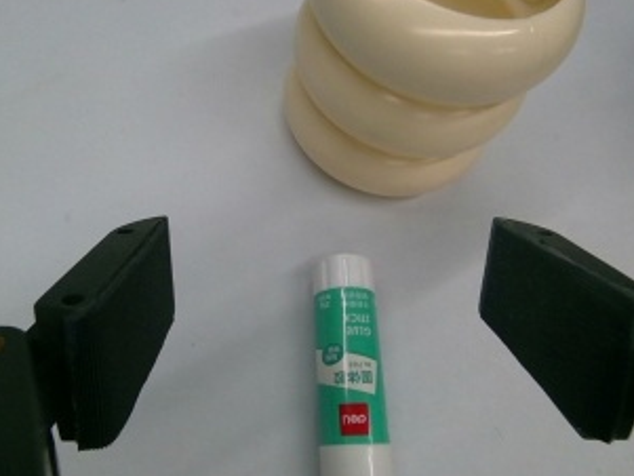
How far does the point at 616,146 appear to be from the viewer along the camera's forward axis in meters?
0.28

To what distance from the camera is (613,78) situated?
300 mm

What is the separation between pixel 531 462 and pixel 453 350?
0.173 ft

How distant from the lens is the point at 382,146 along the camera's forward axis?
0.18 m

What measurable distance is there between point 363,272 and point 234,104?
0.12 m

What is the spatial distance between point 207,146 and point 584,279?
18.2cm

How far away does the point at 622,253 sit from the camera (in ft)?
0.80

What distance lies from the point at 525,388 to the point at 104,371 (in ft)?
0.61

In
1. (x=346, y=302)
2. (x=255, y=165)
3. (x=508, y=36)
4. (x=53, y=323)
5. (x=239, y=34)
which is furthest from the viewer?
(x=239, y=34)

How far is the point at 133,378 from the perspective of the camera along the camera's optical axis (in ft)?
0.26

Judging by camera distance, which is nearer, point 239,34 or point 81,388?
point 81,388

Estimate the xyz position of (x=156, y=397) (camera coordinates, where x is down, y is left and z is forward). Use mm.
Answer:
(61, 62, 172)

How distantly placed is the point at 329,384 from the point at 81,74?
0.636 ft

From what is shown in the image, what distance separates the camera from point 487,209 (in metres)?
0.24

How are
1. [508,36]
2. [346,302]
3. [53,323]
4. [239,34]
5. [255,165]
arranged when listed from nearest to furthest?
[53,323] → [508,36] → [346,302] → [255,165] → [239,34]

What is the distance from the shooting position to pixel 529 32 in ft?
0.49

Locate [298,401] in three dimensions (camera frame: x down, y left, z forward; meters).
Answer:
(0.065, 0.008, 0.181)

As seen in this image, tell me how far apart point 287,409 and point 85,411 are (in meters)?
0.12

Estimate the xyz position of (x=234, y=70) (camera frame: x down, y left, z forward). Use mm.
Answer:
(-90, 44, 246)

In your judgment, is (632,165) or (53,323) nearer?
(53,323)

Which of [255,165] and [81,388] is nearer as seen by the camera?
[81,388]

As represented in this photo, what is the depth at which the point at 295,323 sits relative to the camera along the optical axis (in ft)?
0.64

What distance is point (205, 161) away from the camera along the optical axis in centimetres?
21.9
